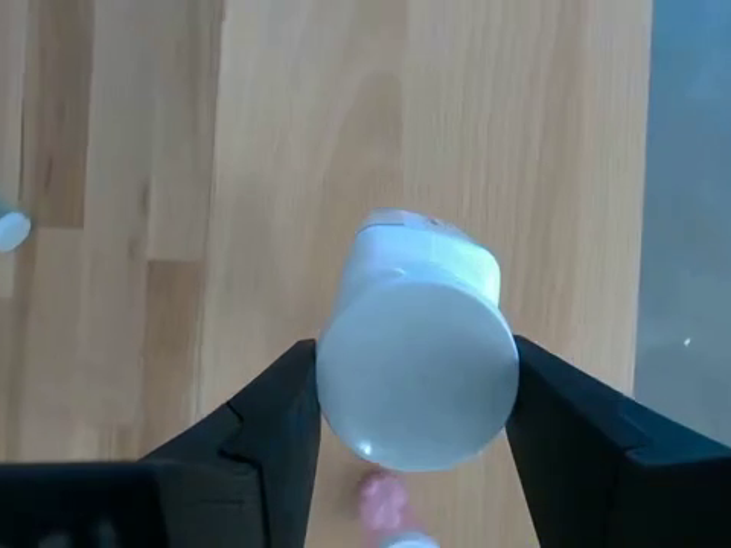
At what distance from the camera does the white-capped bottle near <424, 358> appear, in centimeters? 9.1
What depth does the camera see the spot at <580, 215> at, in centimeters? 22.6
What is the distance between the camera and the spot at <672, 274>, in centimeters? 122.2
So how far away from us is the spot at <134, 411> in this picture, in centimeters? 34.5
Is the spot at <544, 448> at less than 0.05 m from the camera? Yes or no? No.
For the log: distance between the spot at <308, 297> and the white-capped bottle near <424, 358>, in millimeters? 126
